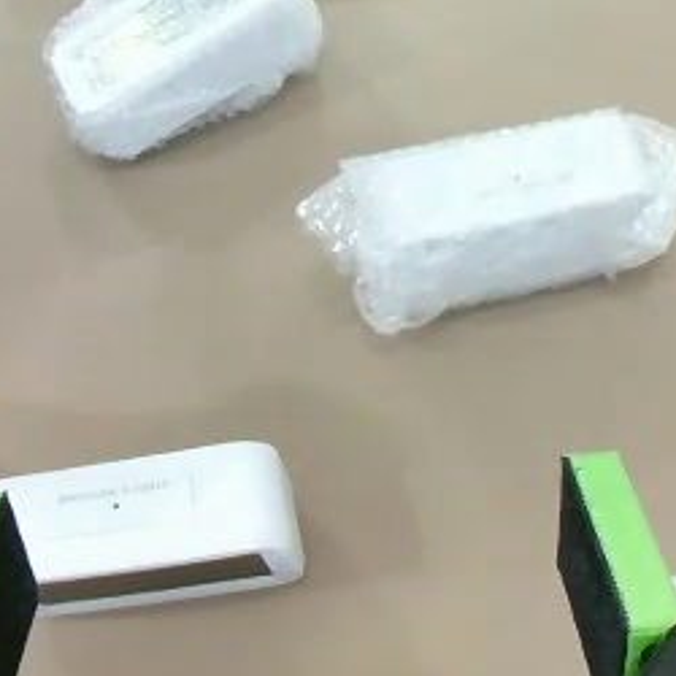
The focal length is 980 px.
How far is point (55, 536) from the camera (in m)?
0.388
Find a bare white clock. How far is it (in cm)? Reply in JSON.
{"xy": [144, 523], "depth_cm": 38.6}
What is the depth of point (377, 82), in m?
0.579
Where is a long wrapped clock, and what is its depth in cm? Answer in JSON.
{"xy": [498, 209], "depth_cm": 43.2}
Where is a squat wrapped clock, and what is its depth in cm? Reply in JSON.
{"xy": [182, 41], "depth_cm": 53.3}
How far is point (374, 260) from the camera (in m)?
0.435
